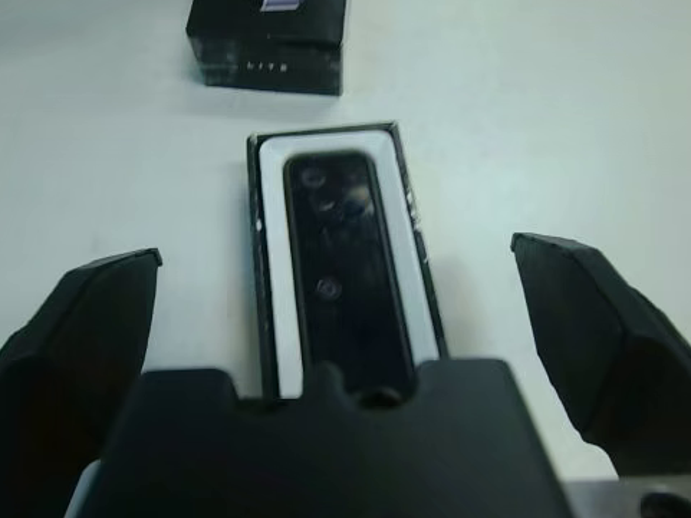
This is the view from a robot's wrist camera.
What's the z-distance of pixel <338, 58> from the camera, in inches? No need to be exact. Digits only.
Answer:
6
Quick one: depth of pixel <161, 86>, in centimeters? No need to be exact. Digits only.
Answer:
17
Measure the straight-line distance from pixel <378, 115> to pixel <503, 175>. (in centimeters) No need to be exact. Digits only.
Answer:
5
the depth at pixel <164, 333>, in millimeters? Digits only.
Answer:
133
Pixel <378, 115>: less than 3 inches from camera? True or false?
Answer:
False
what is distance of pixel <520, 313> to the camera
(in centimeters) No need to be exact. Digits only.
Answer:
14
